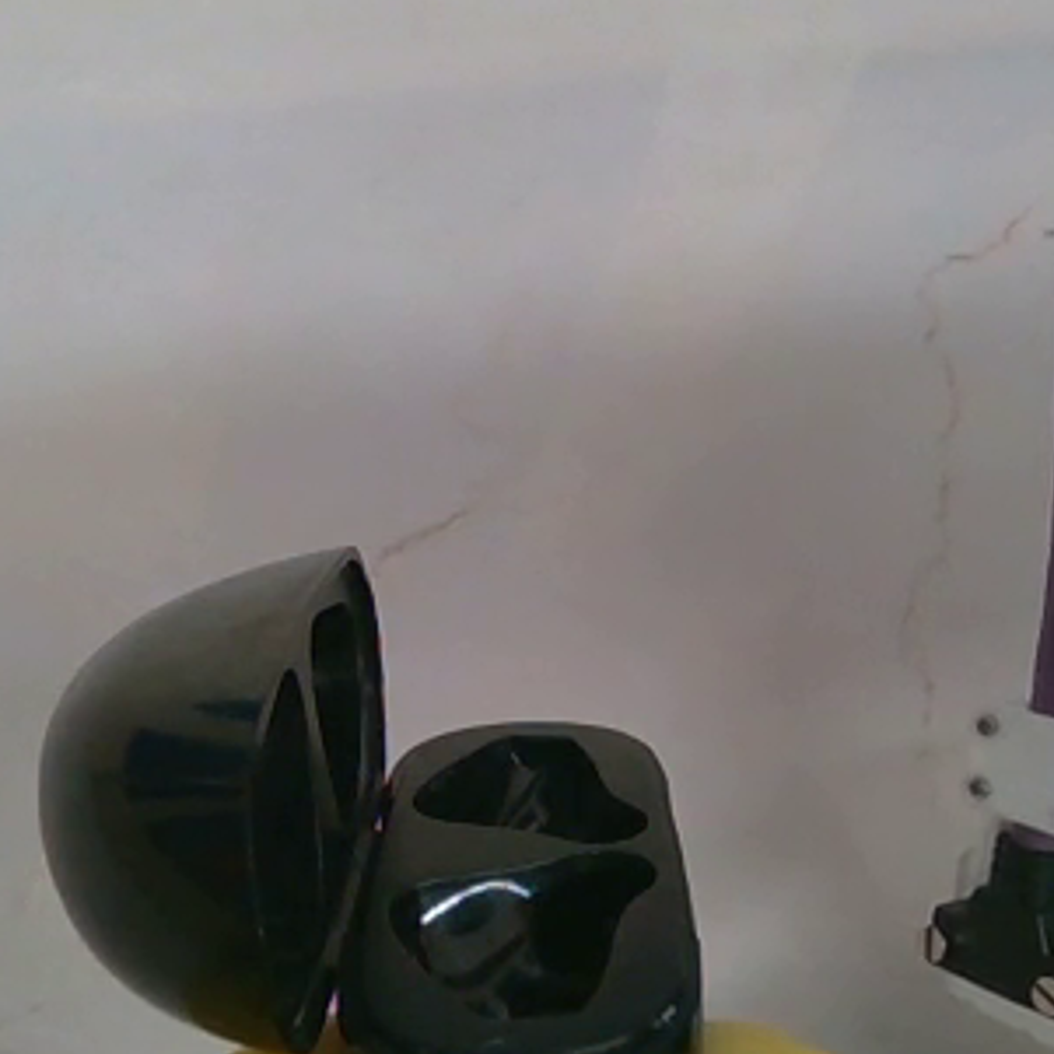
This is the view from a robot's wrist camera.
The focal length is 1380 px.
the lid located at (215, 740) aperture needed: 2 centimeters.
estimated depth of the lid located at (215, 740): 8 centimeters.
